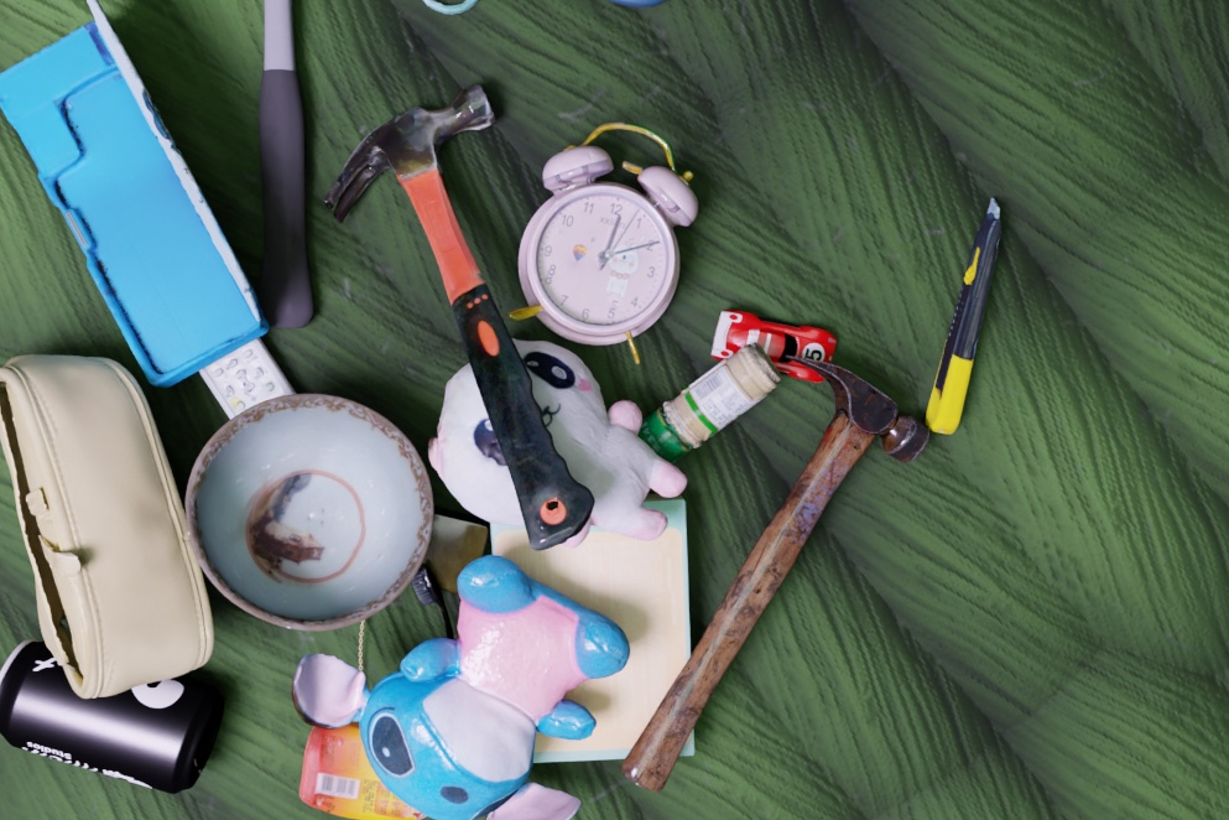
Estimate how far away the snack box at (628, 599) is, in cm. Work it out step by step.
Edge pixels: (592, 527), (591, 761)
Physical size ≈ 17.2 cm
Apparent size = √((592 − 591)² + (761 − 527)²) = 234 px
Focal length ≈ 1140 px
Distance from the camera = focal length × physical size ÷ apparent size = 1140 × 17.2 ÷ 234 = 83.8 cm
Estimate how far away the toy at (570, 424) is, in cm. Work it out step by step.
Edge pixels: (432, 468), (680, 469)
Physical size ≈ 17.1 cm
Apparent size = √((680 − 432)² + (469 − 468)²) = 248 px
Distance from the camera = focal length × physical size ÷ apparent size = 1140 × 17.1 ÷ 248 = 78.6 cm
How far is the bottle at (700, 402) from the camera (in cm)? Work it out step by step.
Edge pixels: (650, 448), (770, 359)
Physical size ≈ 10.7 cm
Apparent size = √((770 − 650)² + (448 − 359)²) = 149 px
Distance from the camera = focal length × physical size ÷ apparent size = 1140 × 10.7 ÷ 149 = 81.9 cm
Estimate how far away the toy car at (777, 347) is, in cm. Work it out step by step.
Edge pixels: (714, 331), (831, 357)
Physical size ≈ 8.7 cm
Apparent size = √((831 − 714)² + (357 − 331)²) = 120 px
Distance from the camera = focal length × physical size ÷ apparent size = 1140 × 8.7 ÷ 120 = 82.7 cm
